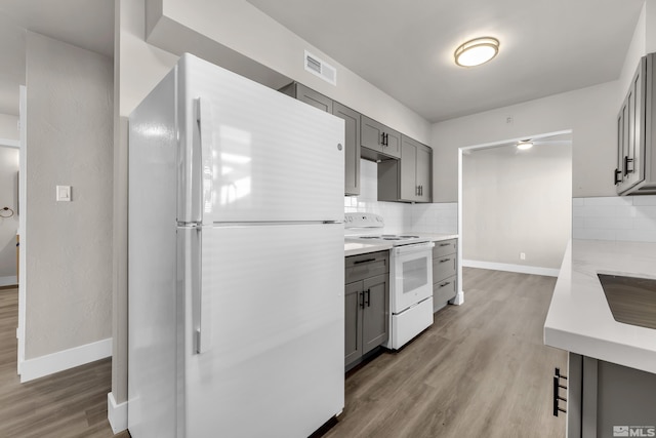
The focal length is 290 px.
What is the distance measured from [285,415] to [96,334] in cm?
204

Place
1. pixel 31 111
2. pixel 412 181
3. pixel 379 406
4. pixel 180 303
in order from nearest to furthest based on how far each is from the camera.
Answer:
pixel 180 303, pixel 379 406, pixel 31 111, pixel 412 181

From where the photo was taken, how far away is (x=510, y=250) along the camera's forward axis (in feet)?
19.0

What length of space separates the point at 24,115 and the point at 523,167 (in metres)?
7.04

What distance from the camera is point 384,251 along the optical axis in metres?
2.38

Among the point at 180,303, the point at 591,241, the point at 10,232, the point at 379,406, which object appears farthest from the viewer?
the point at 10,232

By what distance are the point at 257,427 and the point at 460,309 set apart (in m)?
3.07

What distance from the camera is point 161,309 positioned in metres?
1.18

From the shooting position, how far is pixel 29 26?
2.06 meters

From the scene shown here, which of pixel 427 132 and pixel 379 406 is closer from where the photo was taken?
pixel 379 406

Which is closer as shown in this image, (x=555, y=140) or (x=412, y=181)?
(x=412, y=181)

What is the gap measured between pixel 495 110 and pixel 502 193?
279cm

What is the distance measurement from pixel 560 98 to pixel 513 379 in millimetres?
3025

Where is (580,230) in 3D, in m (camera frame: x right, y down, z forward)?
(2.66, 0.12, 3.01)

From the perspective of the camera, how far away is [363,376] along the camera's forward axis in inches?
82.3

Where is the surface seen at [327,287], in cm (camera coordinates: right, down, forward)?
(0, 36, 151)

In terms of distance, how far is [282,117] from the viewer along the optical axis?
1273 mm

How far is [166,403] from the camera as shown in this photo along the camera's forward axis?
1.12m

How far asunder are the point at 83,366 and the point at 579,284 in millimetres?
3228

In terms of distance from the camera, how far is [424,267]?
2875mm

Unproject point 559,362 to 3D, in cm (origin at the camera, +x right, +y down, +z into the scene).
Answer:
(182, 113, 225)

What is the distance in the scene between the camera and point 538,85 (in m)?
3.02

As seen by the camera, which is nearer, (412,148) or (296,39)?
(296,39)
